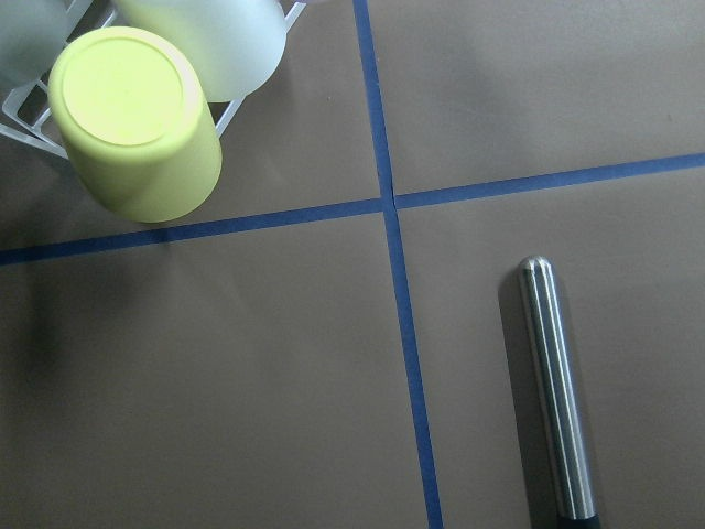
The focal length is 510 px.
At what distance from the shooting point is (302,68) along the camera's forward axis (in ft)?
1.18

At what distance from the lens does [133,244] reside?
0.35 m

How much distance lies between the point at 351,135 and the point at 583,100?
16.5 cm

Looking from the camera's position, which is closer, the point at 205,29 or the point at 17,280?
the point at 205,29

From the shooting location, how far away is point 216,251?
35.6cm

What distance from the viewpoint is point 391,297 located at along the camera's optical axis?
0.36 m

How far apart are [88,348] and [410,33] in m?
0.31

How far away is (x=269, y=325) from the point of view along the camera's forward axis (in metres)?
0.35

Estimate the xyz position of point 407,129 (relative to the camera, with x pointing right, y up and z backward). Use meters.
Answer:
(0.038, 0.097, -0.360)

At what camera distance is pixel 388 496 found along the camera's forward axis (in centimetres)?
35.3

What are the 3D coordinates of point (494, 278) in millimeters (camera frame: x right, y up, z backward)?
(98, -7, -358)

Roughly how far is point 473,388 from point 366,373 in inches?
2.95

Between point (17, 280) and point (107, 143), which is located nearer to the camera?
point (107, 143)

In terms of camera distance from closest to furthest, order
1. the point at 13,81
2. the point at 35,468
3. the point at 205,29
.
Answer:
the point at 205,29
the point at 13,81
the point at 35,468

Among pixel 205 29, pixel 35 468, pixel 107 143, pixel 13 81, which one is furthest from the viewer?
pixel 35 468

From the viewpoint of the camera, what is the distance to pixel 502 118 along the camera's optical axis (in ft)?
1.18

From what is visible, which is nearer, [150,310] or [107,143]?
[107,143]

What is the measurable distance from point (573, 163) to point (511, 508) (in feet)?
0.80

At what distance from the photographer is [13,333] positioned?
35.2 centimetres

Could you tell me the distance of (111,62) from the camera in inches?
7.91

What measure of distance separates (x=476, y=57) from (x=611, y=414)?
267 mm

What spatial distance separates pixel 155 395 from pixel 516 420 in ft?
0.82

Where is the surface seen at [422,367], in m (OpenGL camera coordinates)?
(0.048, -0.069, -0.356)
